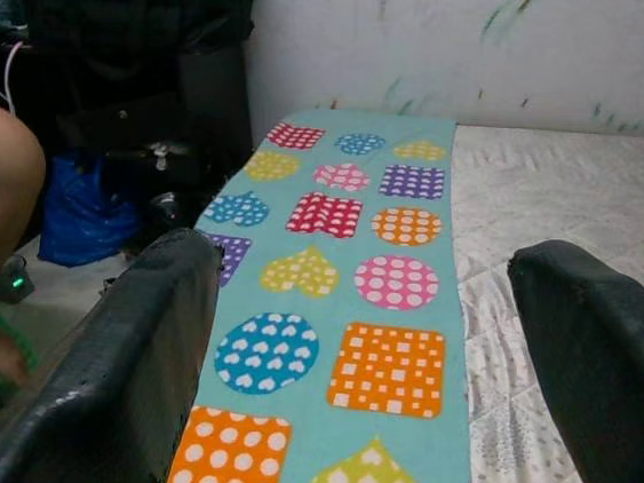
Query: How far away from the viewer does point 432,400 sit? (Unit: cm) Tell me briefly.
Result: From the lens, point 432,400 is about 55.4 centimeters away.
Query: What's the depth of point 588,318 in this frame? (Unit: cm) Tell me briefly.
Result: Measured from the camera, point 588,318 is 7.2 centimeters away.
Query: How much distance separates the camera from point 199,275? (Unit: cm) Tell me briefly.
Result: The depth of point 199,275 is 8.6 centimeters.
